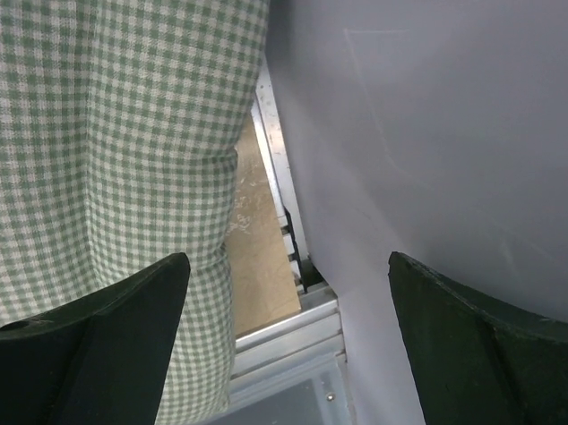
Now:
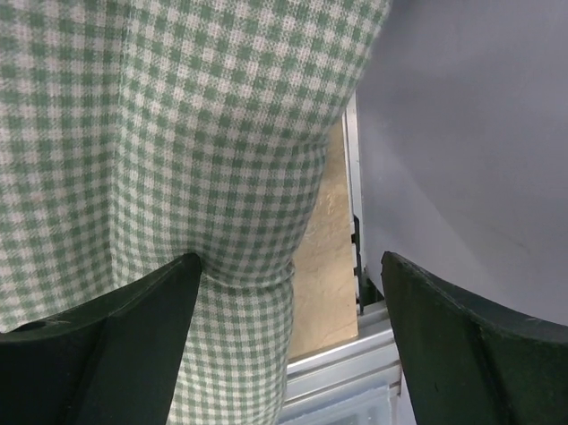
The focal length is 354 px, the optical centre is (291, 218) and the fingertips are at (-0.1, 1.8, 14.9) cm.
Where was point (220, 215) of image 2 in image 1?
[160, 207]
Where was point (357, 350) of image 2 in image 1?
[303, 321]
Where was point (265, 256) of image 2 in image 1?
[198, 239]
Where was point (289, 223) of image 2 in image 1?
[212, 213]
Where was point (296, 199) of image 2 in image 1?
[213, 196]
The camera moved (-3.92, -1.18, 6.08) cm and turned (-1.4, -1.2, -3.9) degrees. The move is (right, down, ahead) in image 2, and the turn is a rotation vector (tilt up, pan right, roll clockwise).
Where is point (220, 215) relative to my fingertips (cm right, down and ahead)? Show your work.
Same point in image 1: (160, 207)
Lens distortion: small
Corrected for the turn = (160, 207) rotated by (1.4, 1.2, 3.9) degrees = (170, 190)
Parallax in x = 170 - 220 = -50 px
Pixels from centre = 170 - 291 = -121 px
Depth = (focal length * move right - pixels from centre * move ahead) / parallax = (354 * (-3.92) - (-121) * 6.08) / (-50) = (-1387.68 - (-735.68)) / (-50) = -652 / (-50) = 13.0 cm
Right of the camera = (x - centre x) * depth / focal length = (220 - 291) * 13.0 / 354 = -2.6 cm
Down from the camera = (y - centre y) * depth / focal length = (215 - 218) * 13.0 / 354 = -0.1 cm
From the fingertips = (right, down, depth) - fingertips = (-2.6, -0.1, 13.0) - (-0.1, 1.8, 14.9) = (-2.5, -1.9, -1.9) cm
Between the fingers? no
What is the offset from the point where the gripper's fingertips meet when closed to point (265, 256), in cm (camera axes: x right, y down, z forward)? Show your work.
Same point in image 1: (198, 239)
Lens distortion: small
Corrected for the turn = (198, 239) rotated by (1.4, 1.2, 3.9) degrees = (205, 224)
Parallax in x = 205 - 265 = -60 px
Pixels from centre = 205 - 291 = -86 px
Depth = (focal length * move right - pixels from centre * move ahead) / parallax = (354 * (-3.92) - (-86) * 6.08) / (-60) = (-1387.68 - (-522.88)) / (-60) = -864.8 / (-60) = 14.4 cm
Right of the camera = (x - centre x) * depth / focal length = (265 - 291) * 14.4 / 354 = -1.1 cm
Down from the camera = (y - centre y) * depth / focal length = (256 - 218) * 14.4 / 354 = 1.5 cm
From the fingertips = (right, down, depth) - fingertips = (-1.1, 1.5, 14.4) - (-0.1, 1.8, 14.9) = (-1.0, -0.3, -0.5) cm
Between the fingers? yes
